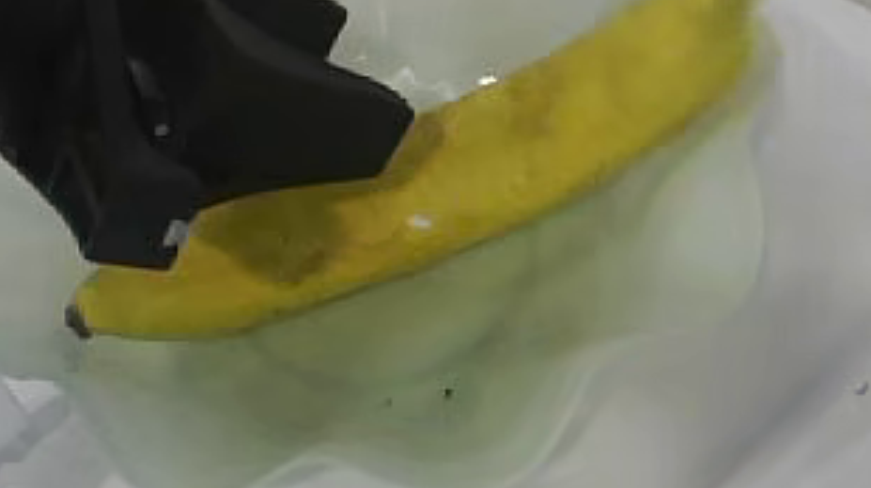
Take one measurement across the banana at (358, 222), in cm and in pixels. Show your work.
Real span ≈ 17.5 cm
Opposite edges: (140, 338), (751, 14)
Span in the image = √((751 - 140)² + (338 - 14)²) = 692 px
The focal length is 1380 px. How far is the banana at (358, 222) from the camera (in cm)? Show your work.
Depth = focal length · real span / span in the image = 1380 · 17.5 / 692 = 34.9 cm
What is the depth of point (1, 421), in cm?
38.1
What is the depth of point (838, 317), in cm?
36.6
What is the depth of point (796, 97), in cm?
40.7
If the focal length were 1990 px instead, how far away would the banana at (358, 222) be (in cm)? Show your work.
Depth = focal length · real span / span in the image = 1990 · 17.5 / 692 = 50.3 cm
